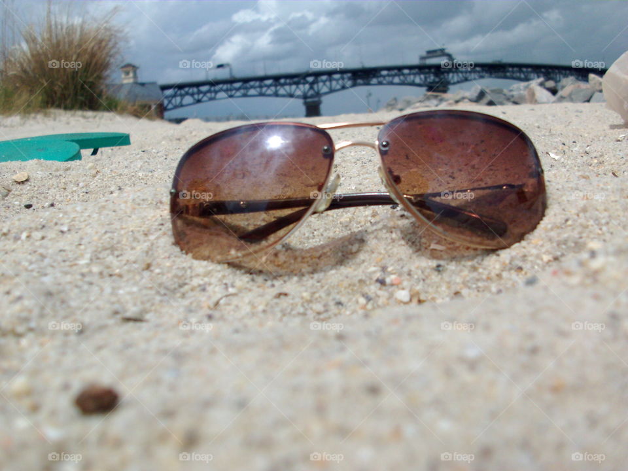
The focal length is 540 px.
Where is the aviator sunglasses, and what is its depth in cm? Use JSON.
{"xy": [301, 183], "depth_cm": 19.8}
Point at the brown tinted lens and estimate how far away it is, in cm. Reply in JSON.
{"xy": [465, 174], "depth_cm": 20.3}
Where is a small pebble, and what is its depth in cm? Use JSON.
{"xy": [96, 400], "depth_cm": 11.6}
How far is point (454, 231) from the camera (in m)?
0.189
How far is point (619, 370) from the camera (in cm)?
12.0
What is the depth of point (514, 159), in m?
0.201
